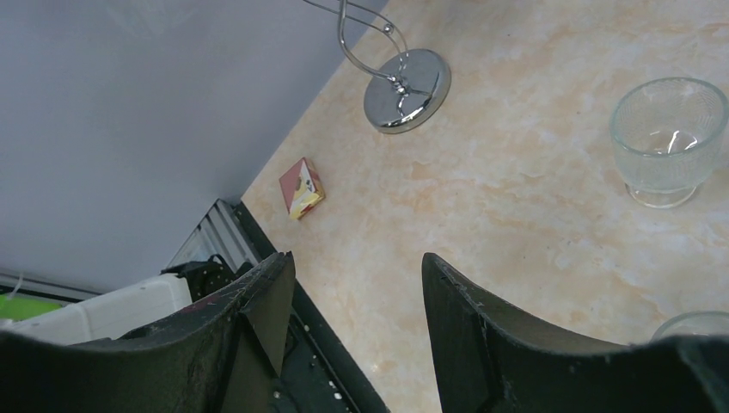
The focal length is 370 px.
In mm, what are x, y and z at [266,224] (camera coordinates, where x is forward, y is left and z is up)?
(670, 176, -29)

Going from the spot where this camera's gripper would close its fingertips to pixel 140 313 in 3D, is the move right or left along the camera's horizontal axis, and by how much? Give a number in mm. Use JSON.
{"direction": "left", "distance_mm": 253}

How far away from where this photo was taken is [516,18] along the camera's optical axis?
525 millimetres

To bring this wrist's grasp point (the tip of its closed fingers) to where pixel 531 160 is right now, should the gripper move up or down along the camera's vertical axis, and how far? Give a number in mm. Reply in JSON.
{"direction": "up", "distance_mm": 77}

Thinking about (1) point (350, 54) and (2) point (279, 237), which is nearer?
(1) point (350, 54)

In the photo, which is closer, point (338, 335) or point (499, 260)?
point (499, 260)

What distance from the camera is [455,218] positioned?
461 millimetres

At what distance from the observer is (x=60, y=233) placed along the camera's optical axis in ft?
2.14

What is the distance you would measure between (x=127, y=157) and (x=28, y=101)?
15.1cm

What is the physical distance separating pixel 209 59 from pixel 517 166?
545mm

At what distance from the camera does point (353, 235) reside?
54.5 centimetres

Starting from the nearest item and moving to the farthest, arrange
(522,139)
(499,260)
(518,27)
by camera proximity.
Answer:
(499,260) → (522,139) → (518,27)

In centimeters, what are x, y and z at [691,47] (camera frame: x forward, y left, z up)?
(38.1, -33.8, 16.7)

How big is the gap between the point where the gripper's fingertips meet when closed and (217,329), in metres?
0.08

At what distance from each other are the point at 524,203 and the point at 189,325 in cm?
40.6

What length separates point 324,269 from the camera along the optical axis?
21.68 inches

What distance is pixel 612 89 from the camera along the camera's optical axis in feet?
1.34

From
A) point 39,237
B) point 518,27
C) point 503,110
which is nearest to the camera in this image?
point 503,110

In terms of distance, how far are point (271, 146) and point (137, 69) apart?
28.0 cm

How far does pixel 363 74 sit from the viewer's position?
679 millimetres

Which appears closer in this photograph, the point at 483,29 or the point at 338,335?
the point at 338,335

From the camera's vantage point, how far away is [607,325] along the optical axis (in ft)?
1.09

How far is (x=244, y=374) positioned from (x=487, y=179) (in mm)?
417

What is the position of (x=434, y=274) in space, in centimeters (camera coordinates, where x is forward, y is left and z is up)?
(12.3, -2.3, -2.2)

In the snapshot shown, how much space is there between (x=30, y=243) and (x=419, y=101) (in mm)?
696

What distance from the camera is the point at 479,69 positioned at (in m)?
0.53

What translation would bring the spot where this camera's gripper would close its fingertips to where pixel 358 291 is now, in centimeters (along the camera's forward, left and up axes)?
(35.2, 0.4, -9.0)
